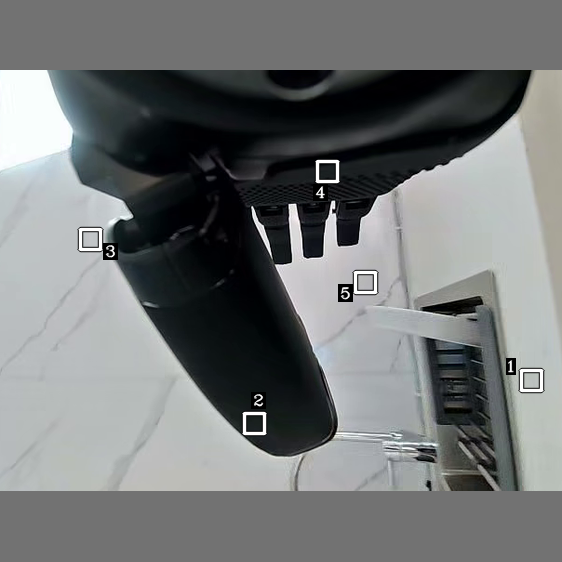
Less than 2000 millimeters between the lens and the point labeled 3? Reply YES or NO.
YES.

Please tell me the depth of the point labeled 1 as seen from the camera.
In camera coordinates, the point labeled 1 has a depth of 212 millimeters.

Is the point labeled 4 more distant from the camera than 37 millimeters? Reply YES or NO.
YES.

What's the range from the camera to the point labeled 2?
Looking through the camera, the point labeled 2 is about 85 millimeters away.

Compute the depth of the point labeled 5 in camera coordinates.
The depth of the point labeled 5 is 728 millimeters.

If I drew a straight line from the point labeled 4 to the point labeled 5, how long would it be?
As the crow flies, the point labeled 4 to the point labeled 5 is 696 millimeters.

